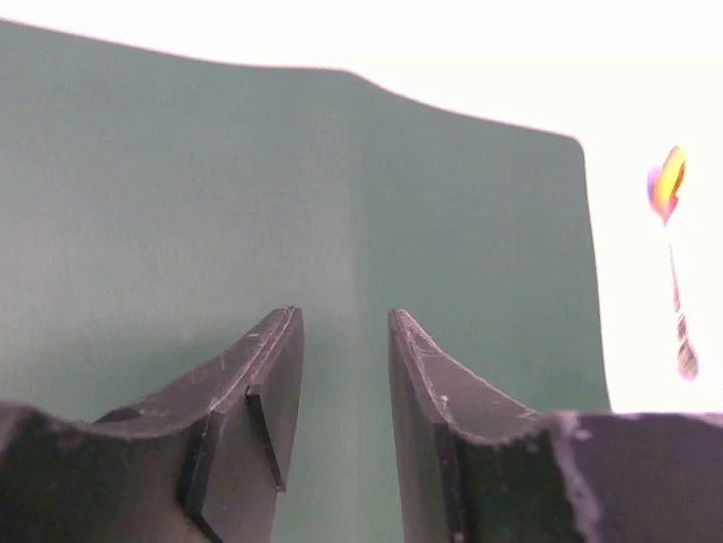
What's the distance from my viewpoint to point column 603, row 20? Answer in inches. 17.3 inches
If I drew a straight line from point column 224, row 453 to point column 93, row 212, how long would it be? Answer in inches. 8.8 inches
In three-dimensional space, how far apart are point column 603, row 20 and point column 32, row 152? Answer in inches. 17.8 inches
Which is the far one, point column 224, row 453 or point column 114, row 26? point column 114, row 26
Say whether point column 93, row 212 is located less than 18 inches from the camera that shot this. yes
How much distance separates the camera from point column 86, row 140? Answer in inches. 10.0 inches
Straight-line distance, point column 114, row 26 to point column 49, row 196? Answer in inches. 3.9 inches
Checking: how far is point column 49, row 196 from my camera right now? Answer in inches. 9.6 inches
